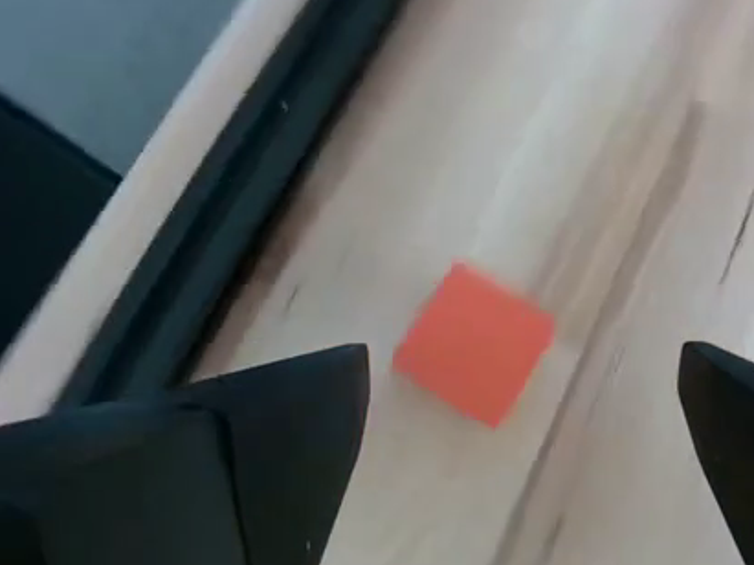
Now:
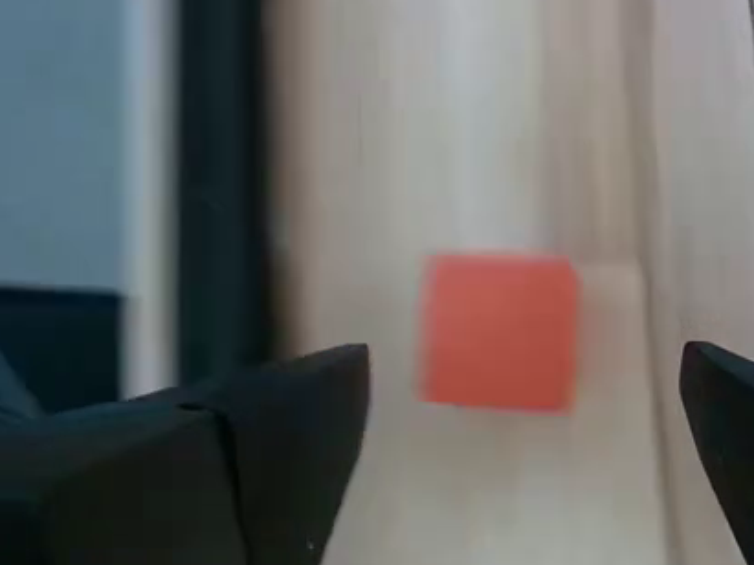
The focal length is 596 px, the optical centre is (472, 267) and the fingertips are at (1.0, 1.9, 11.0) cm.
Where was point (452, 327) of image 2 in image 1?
[443, 321]
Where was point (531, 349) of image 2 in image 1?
[500, 369]
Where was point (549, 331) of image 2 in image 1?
[516, 360]
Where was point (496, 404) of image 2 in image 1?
[451, 396]
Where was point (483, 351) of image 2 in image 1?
[463, 352]
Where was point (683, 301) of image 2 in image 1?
[597, 395]
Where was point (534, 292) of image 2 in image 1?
[526, 330]
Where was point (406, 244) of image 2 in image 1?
[421, 239]
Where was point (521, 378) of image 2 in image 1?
[481, 386]
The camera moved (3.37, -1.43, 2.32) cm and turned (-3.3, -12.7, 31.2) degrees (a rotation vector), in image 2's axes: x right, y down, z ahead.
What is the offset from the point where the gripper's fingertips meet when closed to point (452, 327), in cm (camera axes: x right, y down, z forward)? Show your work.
Same point in image 1: (443, 321)
Lens distortion: small
With the camera's turn undone = (443, 321) rotated by (3.3, 12.7, -31.2) degrees = (593, 260)
Parallax in x = 593 - 452 = 141 px
Pixels from centre = 593 - 472 = 121 px
Depth = (focal length × move right - pixels from centre × move ahead) / parallax = (596 × 3.37 - 121 × 2.32) / 141 = (2008.52 - 280.72) / 141 = 1727.8 / 141 = 12.3 cm
Right of the camera = (x - centre x) × depth / focal length = (452 - 472) × 12.3 / 596 = -0.4 cm
Down from the camera = (y - centre y) × depth / focal length = (327 - 267) × 12.3 / 596 = 1.2 cm
Offset = (right, down, depth) - fingertips = (-0.4, 1.2, 12.3) - (1.0, 1.9, 11.0) = (-1.4, -0.7, 1.3) cm
If I closed now, would that point be between the fingertips? maybe
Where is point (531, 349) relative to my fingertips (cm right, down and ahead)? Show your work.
Same point in image 1: (500, 369)
Lens distortion: small
With the camera's turn undone = (500, 369) rotated by (3.3, 12.7, -31.2) degrees = (671, 273)
Parallax in x = 671 - 531 = 140 px
Pixels from centre = 671 - 472 = 199 px
Depth = (focal length × move right - pixels from centre × move ahead) / parallax = (596 × 3.37 - 199 × 2.32) / 140 = (2008.52 - 461.68) / 140 = 1546.84 / 140 = 11.0 cm
Right of the camera = (x - centre x) × depth / focal length = (531 - 472) × 11.0 / 596 = 1.1 cm
Down from the camera = (y - centre y) × depth / focal length = (349 - 267) × 11.0 / 596 = 1.5 cm
Offset = (right, down, depth) - fingertips = (1.1, 1.5, 11.0) - (1.0, 1.9, 11.0) = (0.1, -0.4, 0.0) cm
If I closed now, would that point be between the fingertips? yes
